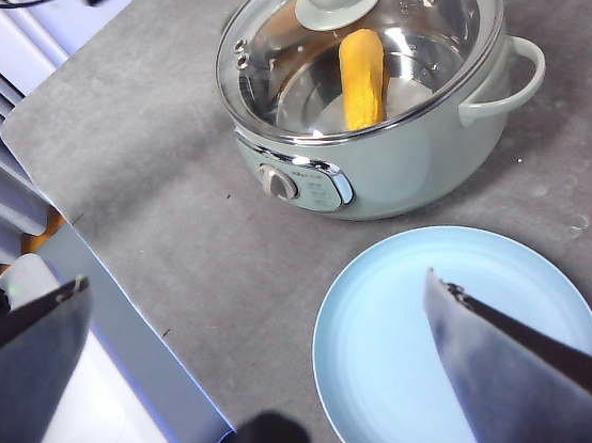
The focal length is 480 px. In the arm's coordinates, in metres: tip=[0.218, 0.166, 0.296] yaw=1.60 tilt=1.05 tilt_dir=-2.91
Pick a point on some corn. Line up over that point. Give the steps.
Corn: at (361, 76)
Where the gripper would land: below the image
Gap right in the image ≈ 0.034 m
Gap up in the image ≈ 0.298 m
Image right, in the arm's axes = (cos(yaw), sin(yaw)) = (cos(1.60), sin(1.60)) = (-0.029, 1.000)
Image up, in the arm's axes = (-sin(yaw), cos(yaw)) = (-1.000, -0.029)
Move = gap right × image right + gap up × image up = 0.034 × (-0.029, 1.000) + 0.298 × (-1.000, -0.029) = (-0.299, 0.025) m
Goal = tip + move = (0.218, 0.166) + (-0.299, 0.025) = (-0.081, 0.191) m
Distance to move = √((-0.299)² + 0.025²) = 0.300 m
Lined up before the move (within 0.02 m)? 0.300 ≥ 0.02, so no
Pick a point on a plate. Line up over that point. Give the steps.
Plate: at (383, 332)
Where the gripper would land: below the image
Gap right in the image ≈ 0.013 m
Gap up in the image ≈ 0.091 m
Image right, in the arm's axes = (cos(yaw), sin(yaw)) = (cos(1.60), sin(1.60)) = (-0.029, 1.000)
Image up, in the arm's axes = (-sin(yaw), cos(yaw)) = (-1.000, -0.029)
Move = gap right × image right + gap up × image up = 0.013 × (-0.029, 1.000) + 0.091 × (-1.000, -0.029) = (-0.091, 0.010) m
Goal = tip + move = (0.218, 0.166) + (-0.091, 0.010) = (0.127, 0.176) m
Distance to move = √((-0.091)² + 0.010²) = 0.092 m
Lined up before the move (within 0.02 m)? 0.092 ≥ 0.02, so no
